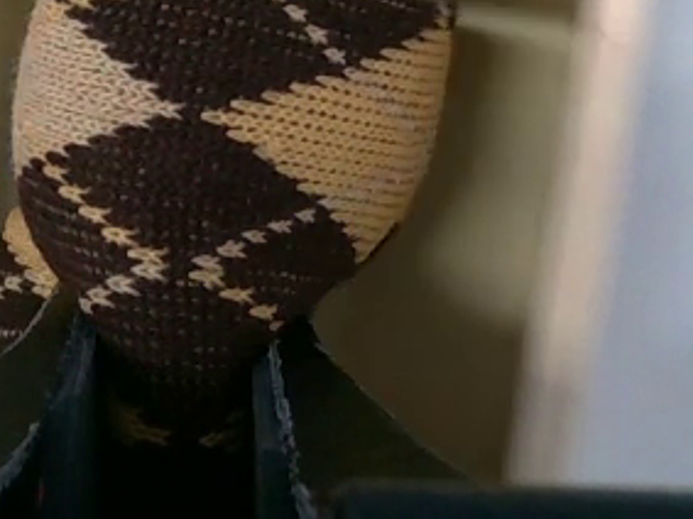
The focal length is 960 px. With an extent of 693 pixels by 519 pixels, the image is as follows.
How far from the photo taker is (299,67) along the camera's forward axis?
107 mm

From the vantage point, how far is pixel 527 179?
16.6 centimetres

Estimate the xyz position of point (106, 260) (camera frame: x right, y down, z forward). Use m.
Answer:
(-0.027, 0.000, 0.107)

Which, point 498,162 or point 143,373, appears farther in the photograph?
point 498,162

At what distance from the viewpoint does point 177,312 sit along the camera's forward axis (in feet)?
0.348

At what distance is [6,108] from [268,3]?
0.317ft

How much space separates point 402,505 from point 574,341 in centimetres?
9.2

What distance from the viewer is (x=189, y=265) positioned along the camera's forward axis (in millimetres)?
106

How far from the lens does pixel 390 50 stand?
111 mm

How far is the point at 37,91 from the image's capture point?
0.355 ft

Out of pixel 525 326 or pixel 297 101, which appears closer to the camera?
pixel 297 101

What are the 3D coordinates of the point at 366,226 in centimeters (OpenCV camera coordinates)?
(0.2, -0.4, 11.4)

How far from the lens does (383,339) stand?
0.568ft

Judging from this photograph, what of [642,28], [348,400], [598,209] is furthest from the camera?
[642,28]

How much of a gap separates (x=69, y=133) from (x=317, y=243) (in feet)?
0.102

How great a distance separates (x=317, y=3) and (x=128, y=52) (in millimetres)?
22

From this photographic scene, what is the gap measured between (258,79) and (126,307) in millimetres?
30

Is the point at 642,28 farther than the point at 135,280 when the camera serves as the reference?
Yes

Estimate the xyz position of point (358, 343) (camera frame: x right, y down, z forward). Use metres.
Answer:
(0.002, 0.015, 0.174)

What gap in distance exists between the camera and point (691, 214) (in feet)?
0.539

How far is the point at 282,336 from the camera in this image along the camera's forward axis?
0.113 meters

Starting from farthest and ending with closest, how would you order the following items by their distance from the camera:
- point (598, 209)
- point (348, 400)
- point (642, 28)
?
point (642, 28) → point (598, 209) → point (348, 400)
